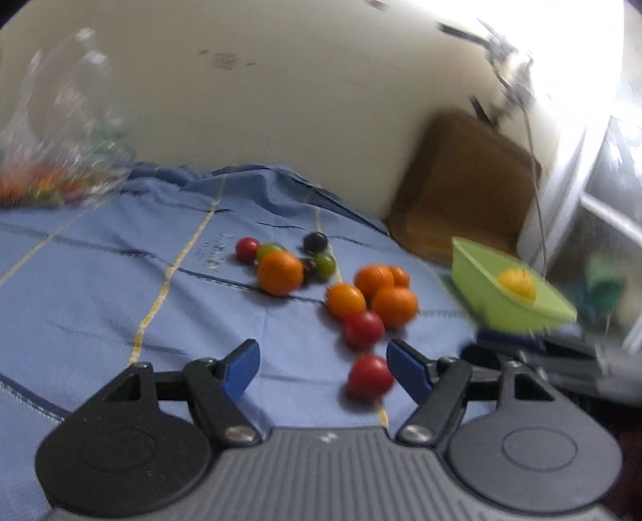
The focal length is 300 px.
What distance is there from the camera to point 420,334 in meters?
0.27

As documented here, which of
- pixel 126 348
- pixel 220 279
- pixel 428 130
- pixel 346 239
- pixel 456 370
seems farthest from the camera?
pixel 428 130

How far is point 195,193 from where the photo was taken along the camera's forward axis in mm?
410

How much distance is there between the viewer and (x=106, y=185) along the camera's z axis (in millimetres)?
310

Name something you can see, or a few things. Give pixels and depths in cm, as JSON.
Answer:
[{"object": "red tomato", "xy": [369, 381], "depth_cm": 17.8}, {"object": "basin", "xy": [482, 273], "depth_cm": 31.8}, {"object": "oranges", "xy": [393, 305], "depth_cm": 24.9}]

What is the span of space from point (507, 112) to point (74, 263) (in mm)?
708

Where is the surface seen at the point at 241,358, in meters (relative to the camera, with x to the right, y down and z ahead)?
(-0.034, 0.032, 0.111)

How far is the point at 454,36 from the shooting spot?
38.0 centimetres

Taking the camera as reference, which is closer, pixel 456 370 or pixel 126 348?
pixel 456 370

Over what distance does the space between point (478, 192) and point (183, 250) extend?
556 millimetres

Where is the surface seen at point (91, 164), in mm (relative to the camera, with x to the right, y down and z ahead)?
(-315, -148, 283)

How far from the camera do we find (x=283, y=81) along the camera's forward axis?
392 mm

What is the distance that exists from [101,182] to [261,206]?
0.25 metres

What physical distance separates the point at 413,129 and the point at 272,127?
9.78 inches

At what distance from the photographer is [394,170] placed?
0.52m

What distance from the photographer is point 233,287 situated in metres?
0.25

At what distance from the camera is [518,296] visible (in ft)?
1.10

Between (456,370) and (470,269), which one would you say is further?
(470,269)
